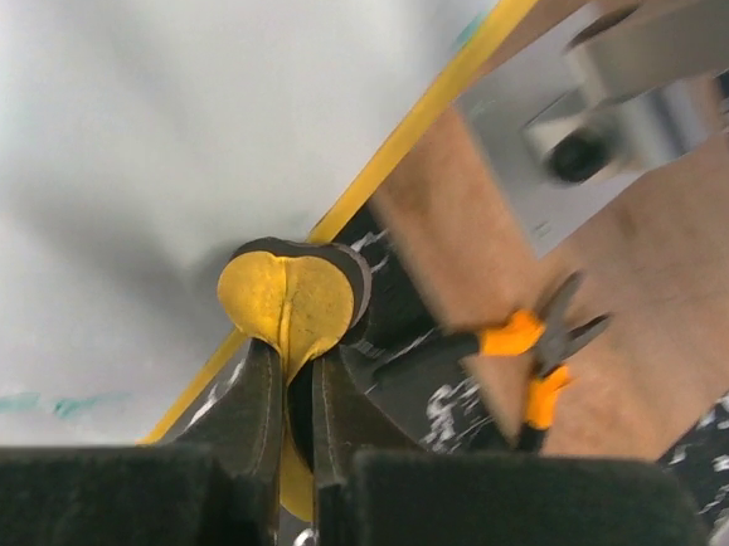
pixel (651, 149) z distance from camera (centimetres): 25.2
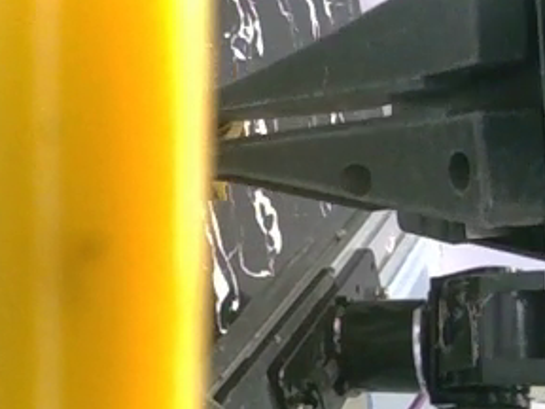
pixel (339, 103) z distance from camera (centimetres): 20.0
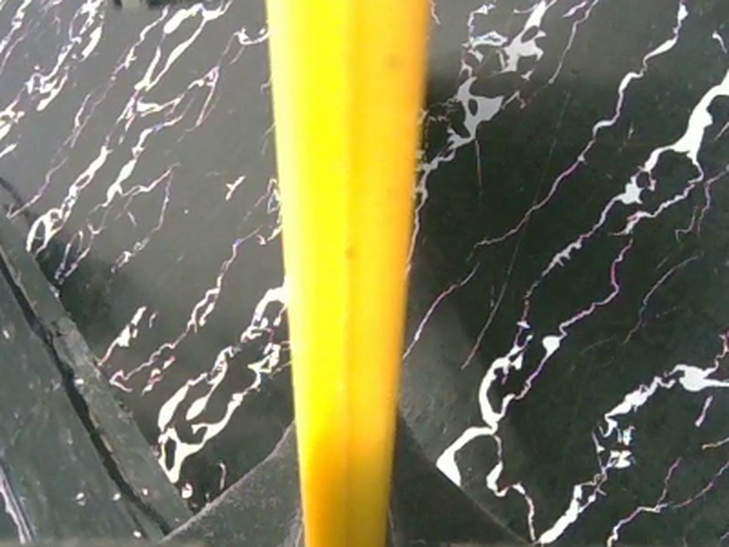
pixel (675, 449) z distance from camera (centimetres): 27.9
